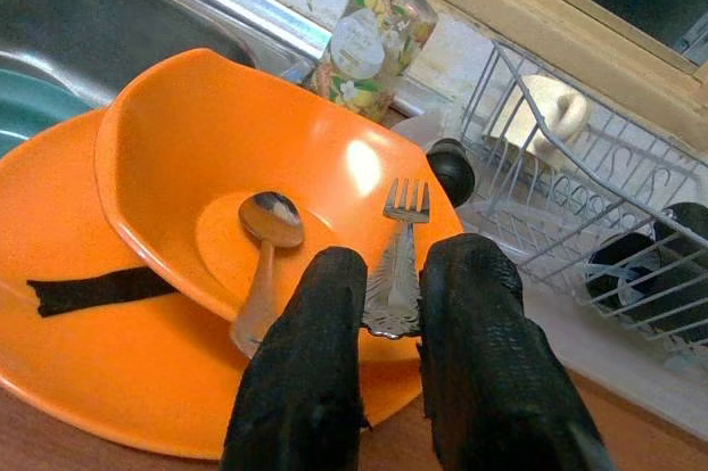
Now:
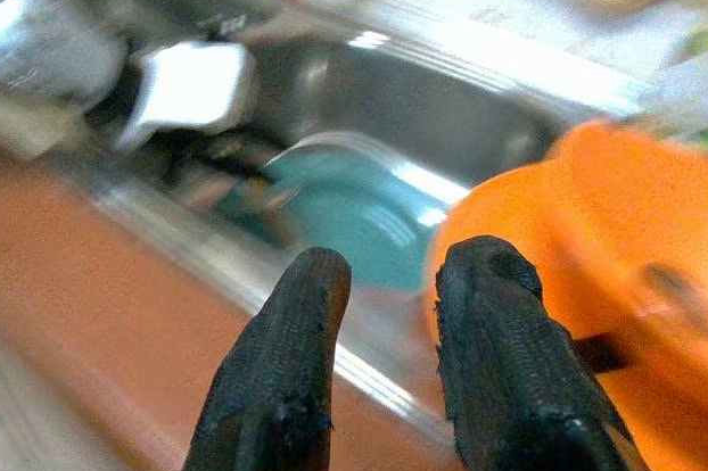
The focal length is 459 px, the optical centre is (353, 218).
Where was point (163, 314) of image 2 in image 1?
out of view
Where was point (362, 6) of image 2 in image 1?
out of view
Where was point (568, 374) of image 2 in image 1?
on the gripper
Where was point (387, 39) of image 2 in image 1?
out of view
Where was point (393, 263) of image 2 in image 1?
hidden
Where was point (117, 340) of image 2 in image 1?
out of view
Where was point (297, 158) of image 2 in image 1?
out of view
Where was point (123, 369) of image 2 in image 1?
out of view
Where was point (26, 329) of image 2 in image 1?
out of view
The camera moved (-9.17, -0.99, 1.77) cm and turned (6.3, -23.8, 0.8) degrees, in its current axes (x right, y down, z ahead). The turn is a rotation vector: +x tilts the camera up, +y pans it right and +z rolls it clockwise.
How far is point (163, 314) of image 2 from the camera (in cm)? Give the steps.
Same point in image 1: out of view, so can't triangulate
Estimated depth ~ 21.0 cm
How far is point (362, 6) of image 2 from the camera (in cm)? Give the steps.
Same point in image 1: out of view, so can't triangulate
Estimated depth ~ 61.1 cm
